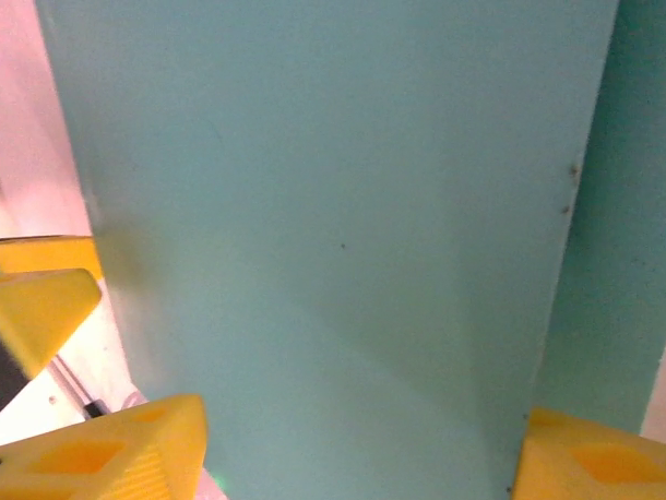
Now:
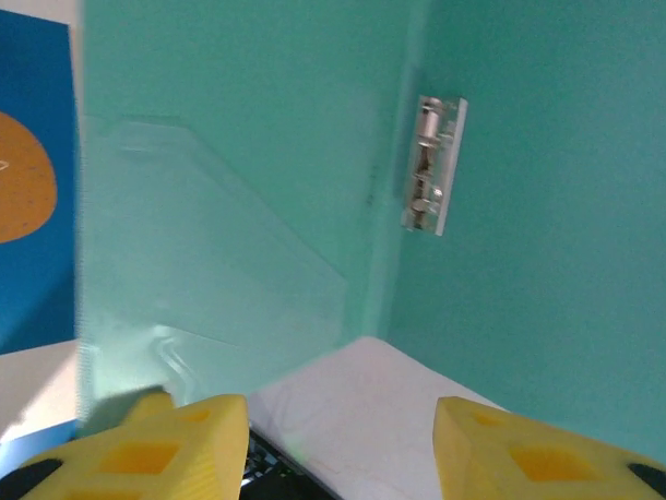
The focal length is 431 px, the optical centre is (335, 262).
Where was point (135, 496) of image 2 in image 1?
on the gripper
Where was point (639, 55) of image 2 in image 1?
out of view
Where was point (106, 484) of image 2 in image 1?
on the gripper
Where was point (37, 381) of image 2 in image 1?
out of view
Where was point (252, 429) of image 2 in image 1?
[96, 403]
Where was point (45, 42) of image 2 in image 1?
out of view
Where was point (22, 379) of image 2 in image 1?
out of view
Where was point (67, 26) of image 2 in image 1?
out of view
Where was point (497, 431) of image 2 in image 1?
on the gripper
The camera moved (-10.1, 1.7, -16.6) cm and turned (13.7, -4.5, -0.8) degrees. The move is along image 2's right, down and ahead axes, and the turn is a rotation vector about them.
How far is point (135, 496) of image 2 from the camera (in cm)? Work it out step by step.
Match in image 1: it moves with the camera, so can't triangulate
Estimated depth ≈ 5.7 cm
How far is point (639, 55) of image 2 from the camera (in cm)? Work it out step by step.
Match in image 1: out of view, so can't triangulate
Estimated depth ≈ 21.9 cm
